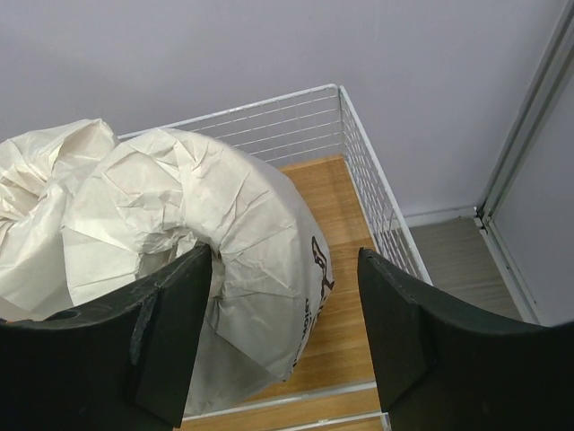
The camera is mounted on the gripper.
As seen in the photo, which lies farther from the camera: the spot at pixel [444, 412] or the spot at pixel [344, 117]?

spot at pixel [344, 117]

Looking at this photo, what's the depth of the spot at pixel [48, 312]? Use cm. Just the number.

16.9

If I drew a straight line from the spot at pixel [48, 312] to the spot at pixel [343, 294], how long would it be? Use cm. Just the number.

16.8

From this vantage point, how far off is the spot at pixel [343, 294]? Use cm. Just the number.

23.6

What distance is the spot at pixel [379, 337] from the camera at? Use cm. Just the number.

11.2

how far the spot at pixel [444, 412] from the spot at pixel [379, 337]
Use cm. Just the number.

4.3

